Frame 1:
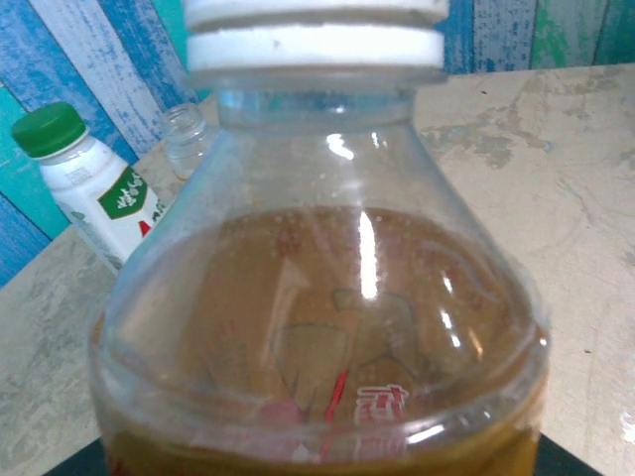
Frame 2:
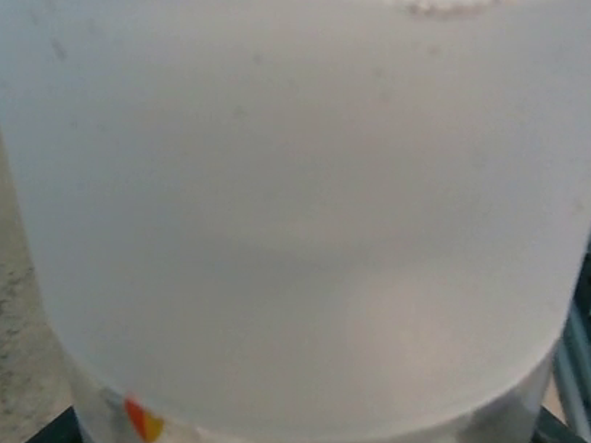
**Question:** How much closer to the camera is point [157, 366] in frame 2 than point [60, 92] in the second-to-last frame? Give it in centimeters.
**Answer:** 47.8

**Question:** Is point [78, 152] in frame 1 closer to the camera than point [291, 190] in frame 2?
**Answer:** no

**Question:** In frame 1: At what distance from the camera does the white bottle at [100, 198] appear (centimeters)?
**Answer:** 26.5

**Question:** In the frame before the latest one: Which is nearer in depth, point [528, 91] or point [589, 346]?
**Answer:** point [589, 346]

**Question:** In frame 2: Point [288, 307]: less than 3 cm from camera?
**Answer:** no

